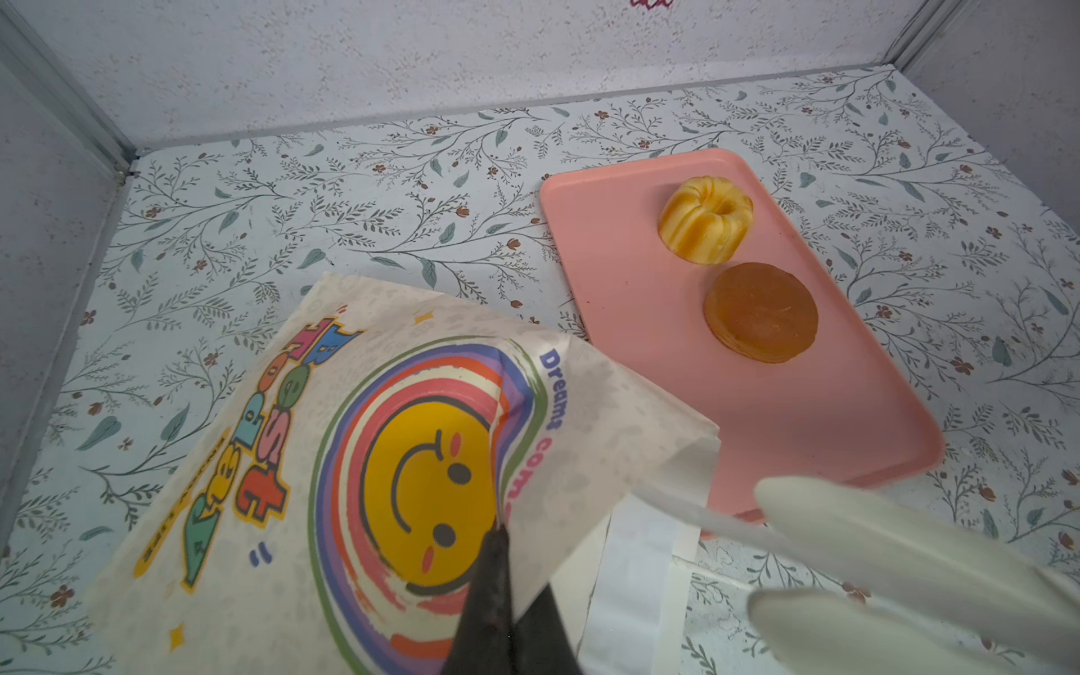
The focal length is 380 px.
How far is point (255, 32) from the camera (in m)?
0.445
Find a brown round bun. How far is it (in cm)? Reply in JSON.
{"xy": [759, 303], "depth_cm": 34.2}
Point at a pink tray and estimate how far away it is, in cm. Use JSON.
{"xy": [827, 415], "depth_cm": 34.3}
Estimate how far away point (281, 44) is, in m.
0.460
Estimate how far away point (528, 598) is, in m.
0.068
